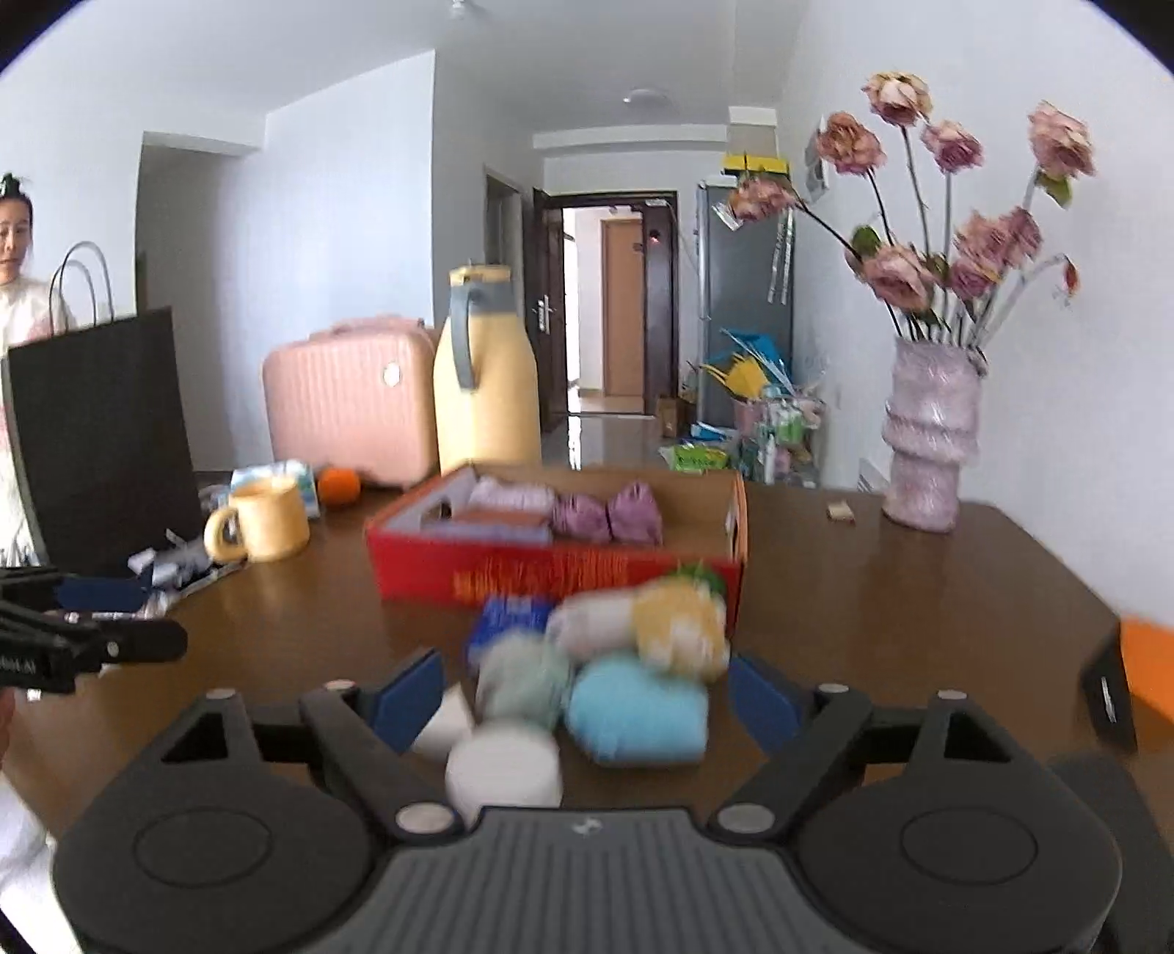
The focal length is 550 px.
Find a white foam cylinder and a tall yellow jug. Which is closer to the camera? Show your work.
White foam cylinder: at (507, 763), depth ≈ 26.3 cm
Tall yellow jug: at (486, 372), depth ≈ 64.5 cm
Depths: 26.3 < 64.5
Closer to the camera: white foam cylinder
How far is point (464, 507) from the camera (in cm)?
61.9
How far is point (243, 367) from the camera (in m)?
3.130
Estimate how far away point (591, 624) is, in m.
0.360
